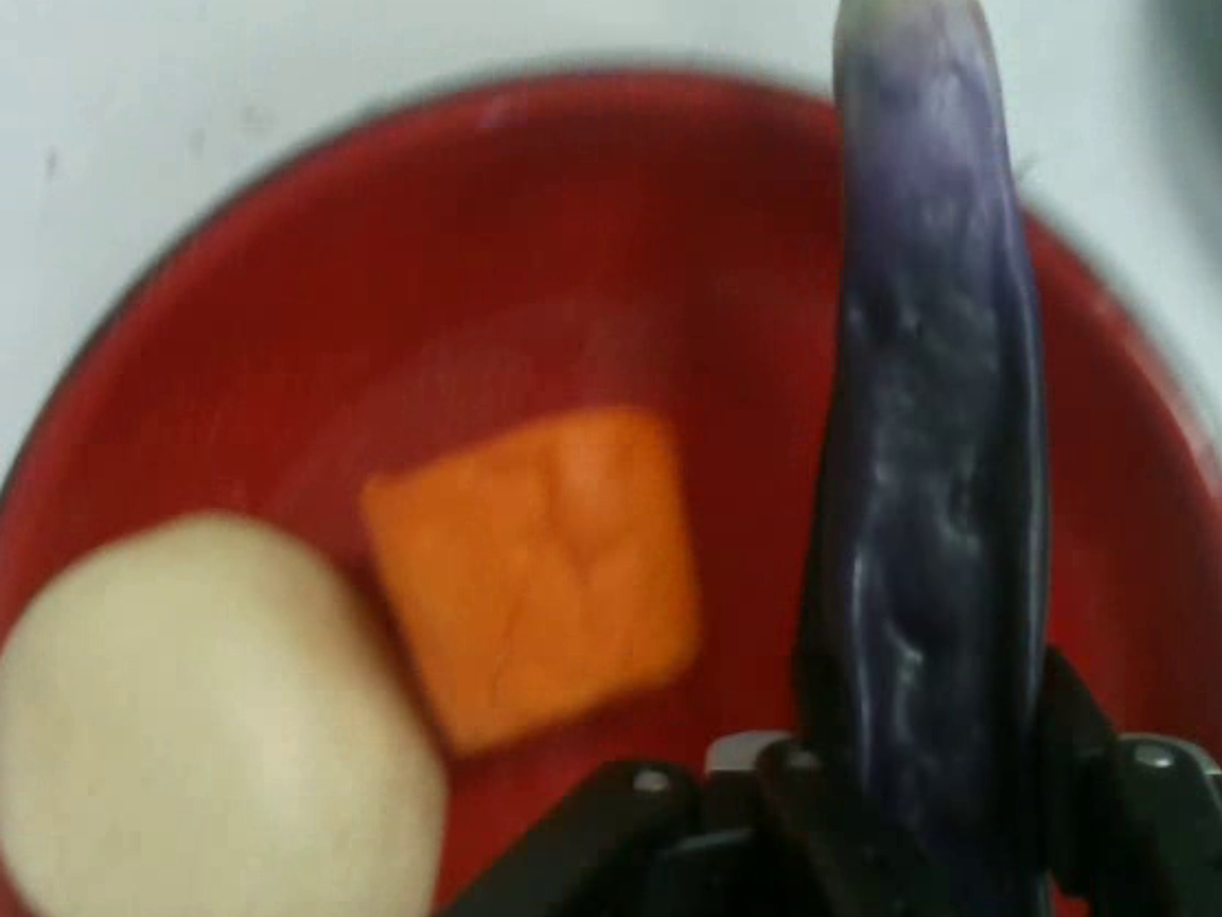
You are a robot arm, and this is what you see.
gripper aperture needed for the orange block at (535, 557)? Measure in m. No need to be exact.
About 0.05m.
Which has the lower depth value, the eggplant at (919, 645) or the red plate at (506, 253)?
The eggplant.
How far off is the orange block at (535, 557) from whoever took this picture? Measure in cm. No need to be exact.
About 23cm.
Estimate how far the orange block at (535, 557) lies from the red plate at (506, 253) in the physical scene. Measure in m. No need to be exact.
About 0.08m.
